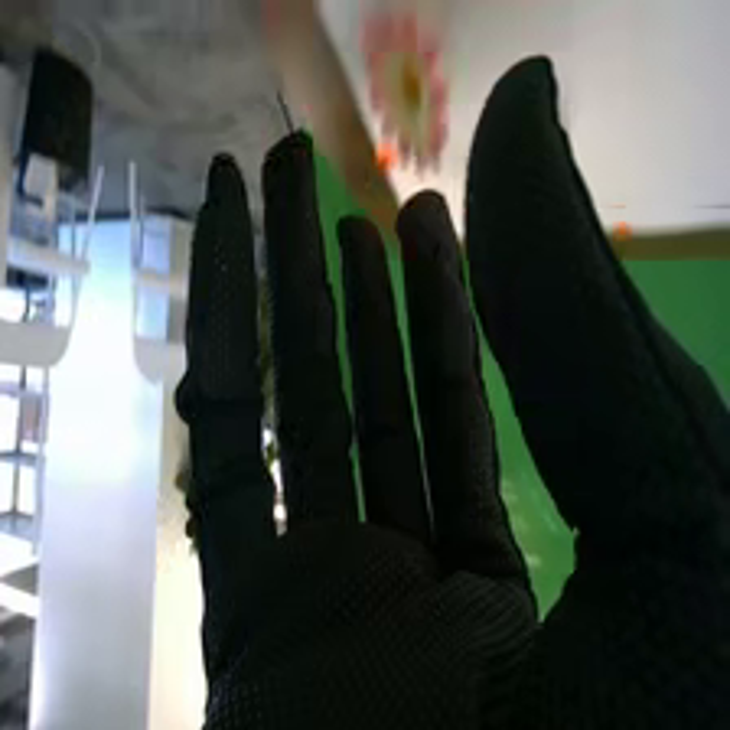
Input: Order the surface at (125, 343) and the surface at (695, 83) by distance to the camera: which is closest?
(A) the surface at (125, 343)
(B) the surface at (695, 83)
Output: B
Input: Order the surface at (708, 99) and the surface at (151, 389) by distance to the camera: which is closest?
(A) the surface at (708, 99)
(B) the surface at (151, 389)
Output: A
Input: Can you tell how far the surface at (89, 288) is from the camera?
(A) 2.59 metres
(B) 4.73 metres
Output: A
Input: distance camera the surface at (96, 480)
(A) 2.48 metres
(B) 1.36 metres
(C) 4.49 metres
Output: A
Input: How far does the surface at (151, 389) sit from the surface at (89, 288)?
(A) 0.39 metres
(B) 0.68 metres
Output: B
Input: camera to the surface at (60, 431) distance pls
(A) 1.52 metres
(B) 2.56 metres
(C) 4.33 metres
(D) 7.30 metres
Output: B
Input: What distance is there between the surface at (60, 431) and the surface at (125, 343)?
(A) 1.05 metres
(B) 0.62 metres
(C) 0.37 metres
(D) 1.77 metres
Output: B
